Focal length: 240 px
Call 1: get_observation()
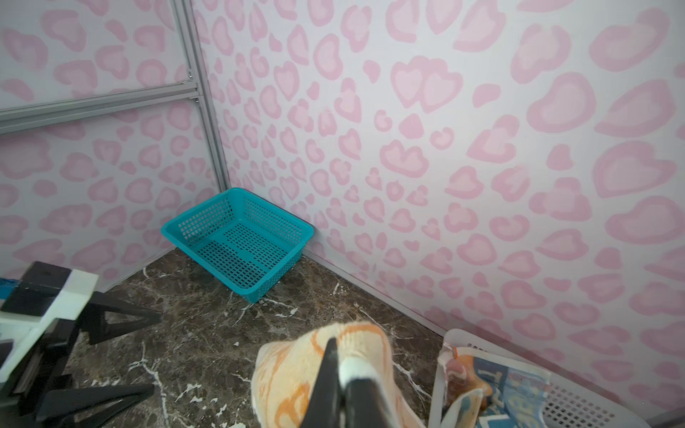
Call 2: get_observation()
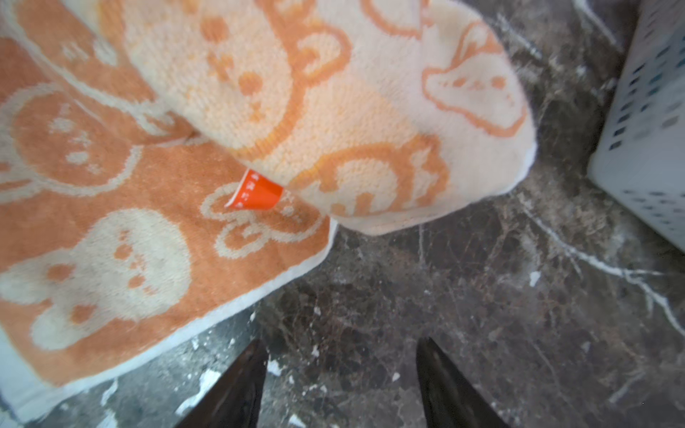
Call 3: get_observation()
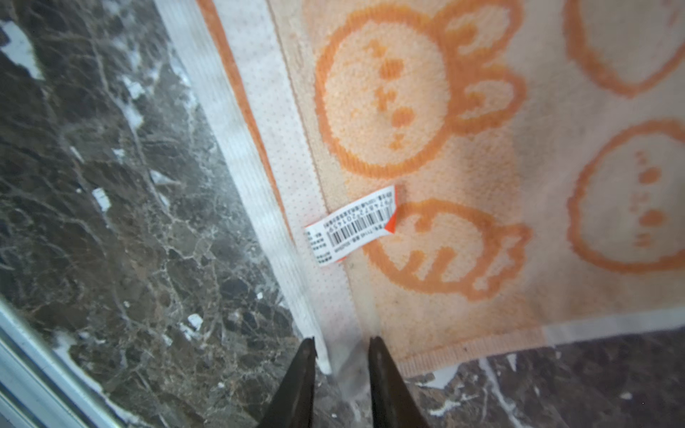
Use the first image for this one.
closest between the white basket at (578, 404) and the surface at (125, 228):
The white basket at (578, 404).
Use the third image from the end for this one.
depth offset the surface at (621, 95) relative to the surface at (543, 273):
-14.2 cm.
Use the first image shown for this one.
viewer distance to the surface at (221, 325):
57.5 cm.
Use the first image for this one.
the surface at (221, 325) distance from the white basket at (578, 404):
74.5 cm.
